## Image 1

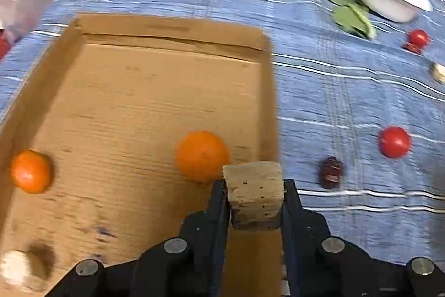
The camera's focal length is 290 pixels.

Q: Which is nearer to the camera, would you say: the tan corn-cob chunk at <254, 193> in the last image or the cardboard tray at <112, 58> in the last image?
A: the tan corn-cob chunk
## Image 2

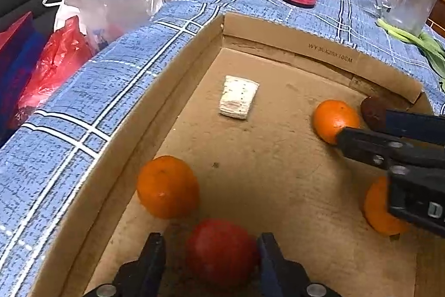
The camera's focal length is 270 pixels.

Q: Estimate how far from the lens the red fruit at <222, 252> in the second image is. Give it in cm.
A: 10.8 cm
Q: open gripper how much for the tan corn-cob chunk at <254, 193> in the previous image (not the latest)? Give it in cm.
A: 2.0 cm
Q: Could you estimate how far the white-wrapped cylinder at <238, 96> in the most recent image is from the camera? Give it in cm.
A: 16.1 cm
